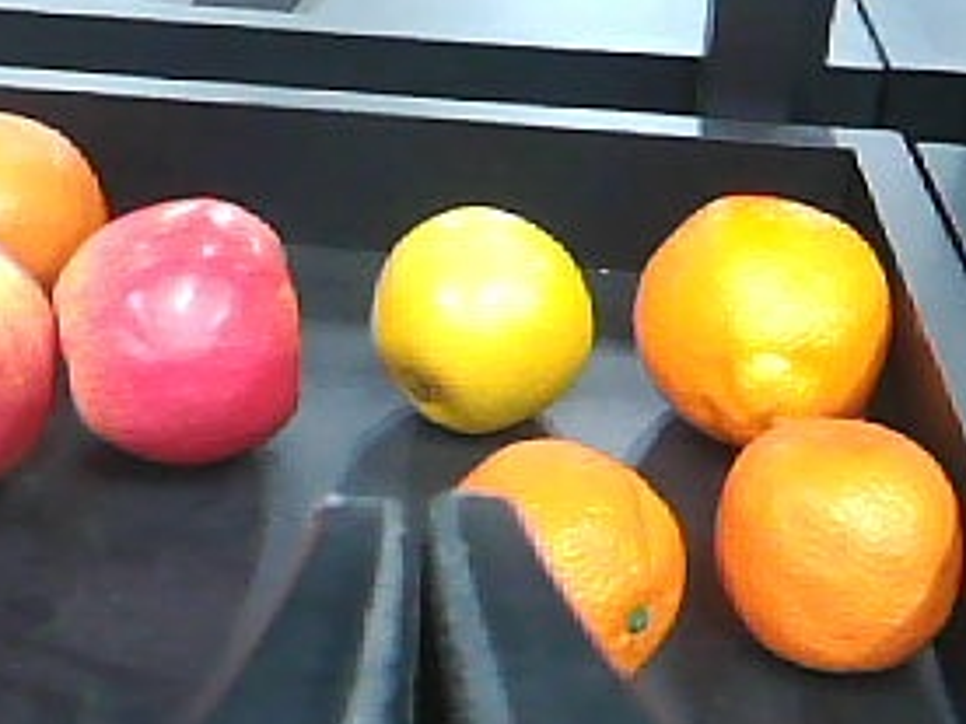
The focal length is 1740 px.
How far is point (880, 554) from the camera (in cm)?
50.3
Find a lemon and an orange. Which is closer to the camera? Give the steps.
Lemon: at (477, 299), depth ≈ 61.7 cm
Orange: at (838, 512), depth ≈ 50.8 cm
Comparison: 50.8 < 61.7
Closer: orange
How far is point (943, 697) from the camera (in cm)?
52.7
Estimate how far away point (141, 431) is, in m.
0.585
